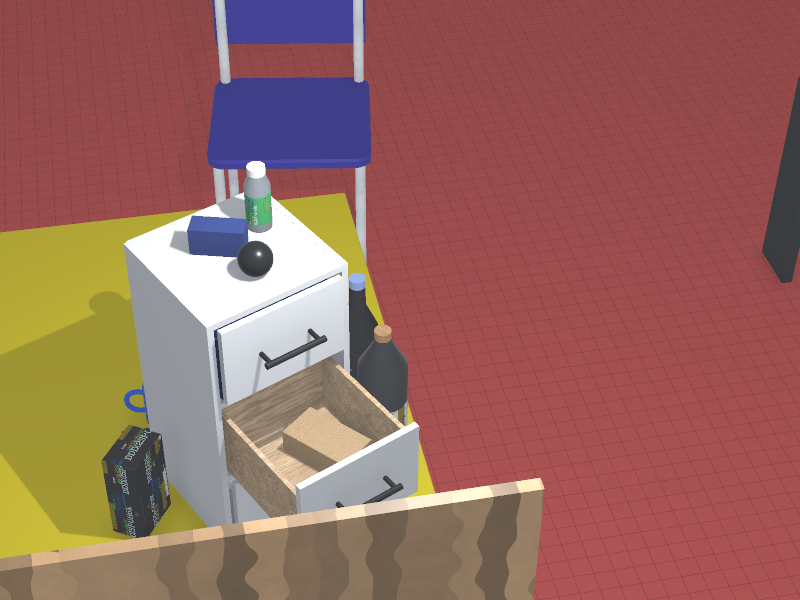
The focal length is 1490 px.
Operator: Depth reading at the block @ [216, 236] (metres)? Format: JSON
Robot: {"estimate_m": 2.35}
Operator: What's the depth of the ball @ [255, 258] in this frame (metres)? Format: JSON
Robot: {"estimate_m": 2.30}
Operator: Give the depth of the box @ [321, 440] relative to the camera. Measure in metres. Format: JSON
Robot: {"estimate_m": 2.46}
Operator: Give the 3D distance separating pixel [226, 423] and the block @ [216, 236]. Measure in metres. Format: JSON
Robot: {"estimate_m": 0.30}
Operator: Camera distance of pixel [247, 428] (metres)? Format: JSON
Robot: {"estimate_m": 2.50}
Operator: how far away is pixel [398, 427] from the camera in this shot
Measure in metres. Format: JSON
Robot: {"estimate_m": 2.38}
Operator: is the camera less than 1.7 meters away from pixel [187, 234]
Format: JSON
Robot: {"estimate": false}
